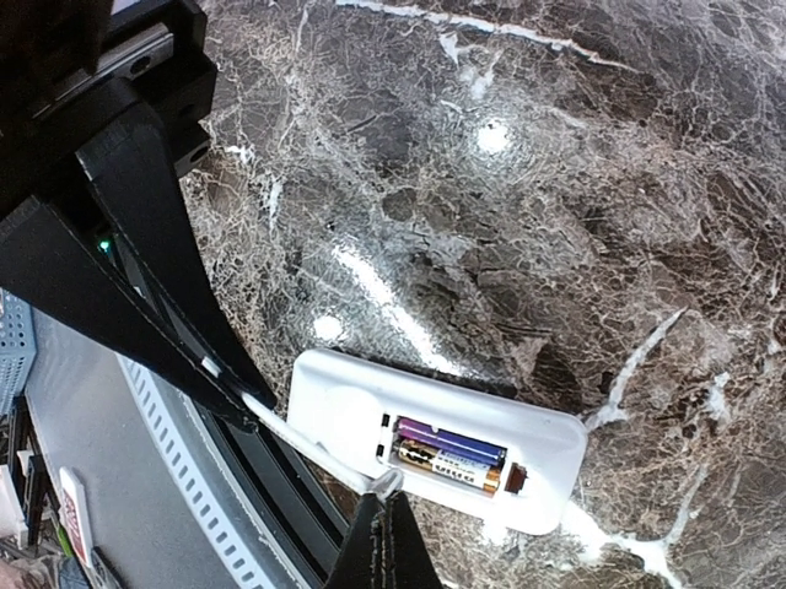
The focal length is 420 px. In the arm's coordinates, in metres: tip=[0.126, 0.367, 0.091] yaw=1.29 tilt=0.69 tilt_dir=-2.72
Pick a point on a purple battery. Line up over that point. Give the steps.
Purple battery: at (484, 453)
Spot straight below the gripper: (463, 443)
Offset right in the picture ≈ 0.008 m
Offset up in the picture ≈ -0.004 m
Picture right, in the arm's axes = (cos(yaw), sin(yaw)) = (cos(1.29), sin(1.29)) = (0.277, 0.961)
Picture up, in the arm's axes = (-sin(yaw), cos(yaw)) = (-0.961, 0.277)
Move = offset right * picture right + offset up * picture up = 0.008 * (0.277, 0.961) + (-0.004) * (-0.961, 0.277) = (0.006, 0.007) m
Target = tip + move = (0.126, 0.367) + (0.006, 0.007) = (0.132, 0.374) m
Distance to move = sqrt(0.006^2 + 0.007^2) = 0.009 m
Lined up before moving (within 0.02 m)? 0.009 < 0.02, so yes
